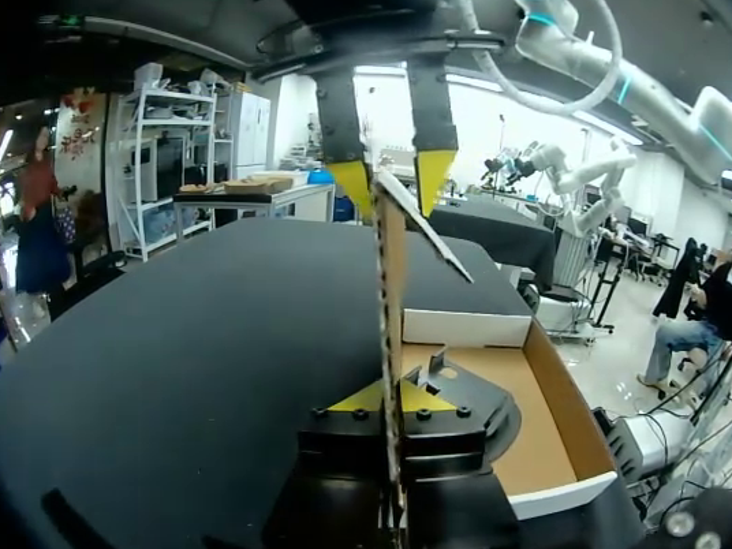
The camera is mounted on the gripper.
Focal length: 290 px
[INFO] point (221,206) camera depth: 54.9 in.
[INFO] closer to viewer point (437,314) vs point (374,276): Point (437,314).
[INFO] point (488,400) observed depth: 8.3 in.
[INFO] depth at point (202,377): 8.7 in.
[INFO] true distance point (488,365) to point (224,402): 9.9 in.
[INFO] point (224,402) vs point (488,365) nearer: Point (224,402).
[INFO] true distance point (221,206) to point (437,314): 57.4 in.
